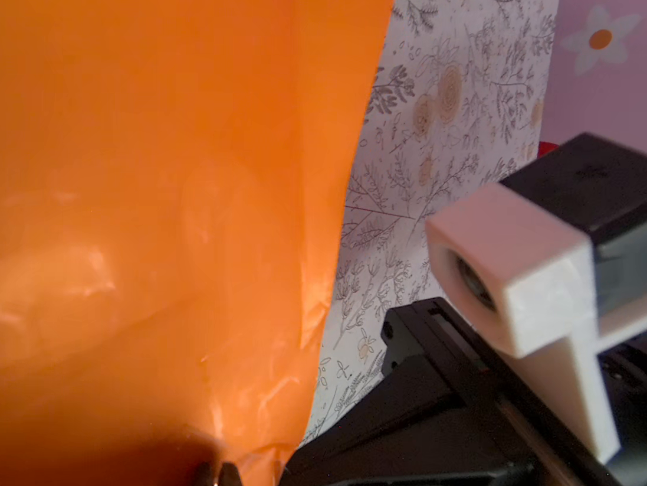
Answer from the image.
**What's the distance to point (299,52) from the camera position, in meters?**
Somewhere near 0.071 meters.

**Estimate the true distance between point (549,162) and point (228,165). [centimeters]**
Roughly 9.4 centimeters.

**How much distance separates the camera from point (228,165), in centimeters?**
Its depth is about 6.3 centimeters.

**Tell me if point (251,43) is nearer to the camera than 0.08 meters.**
yep

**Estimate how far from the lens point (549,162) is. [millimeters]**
Depth: 123 millimeters.

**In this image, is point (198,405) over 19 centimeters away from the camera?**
nope

